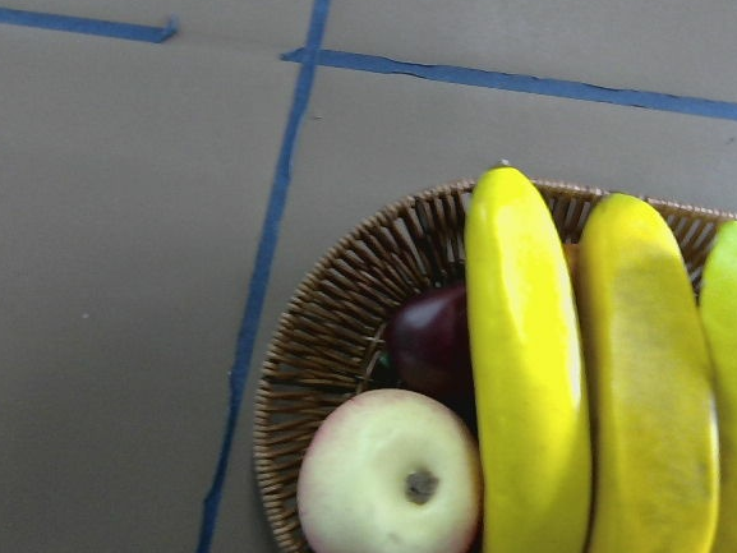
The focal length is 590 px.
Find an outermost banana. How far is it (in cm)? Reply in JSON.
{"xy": [526, 365], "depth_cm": 16.6}
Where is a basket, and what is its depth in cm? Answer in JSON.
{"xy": [405, 250], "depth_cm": 27.3}
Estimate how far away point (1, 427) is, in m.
0.318
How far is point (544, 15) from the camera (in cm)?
32.8
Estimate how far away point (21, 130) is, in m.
0.341
